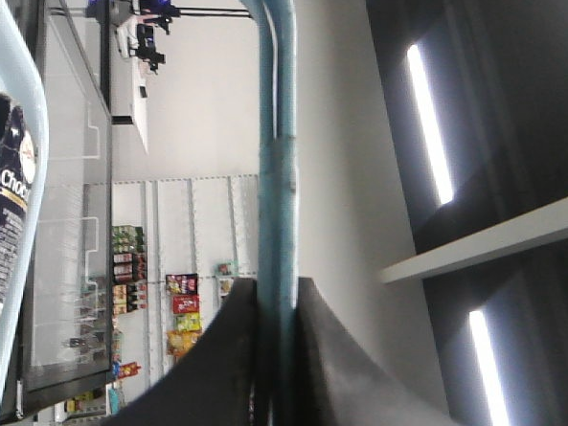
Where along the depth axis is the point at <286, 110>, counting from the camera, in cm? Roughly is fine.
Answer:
11 centimetres
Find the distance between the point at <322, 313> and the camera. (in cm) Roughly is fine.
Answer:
10 centimetres
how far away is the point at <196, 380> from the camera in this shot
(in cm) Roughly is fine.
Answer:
7 centimetres
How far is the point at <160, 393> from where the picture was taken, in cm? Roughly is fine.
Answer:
7 centimetres
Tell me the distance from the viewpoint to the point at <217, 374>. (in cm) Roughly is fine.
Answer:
8 centimetres
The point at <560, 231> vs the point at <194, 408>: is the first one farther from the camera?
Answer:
Yep
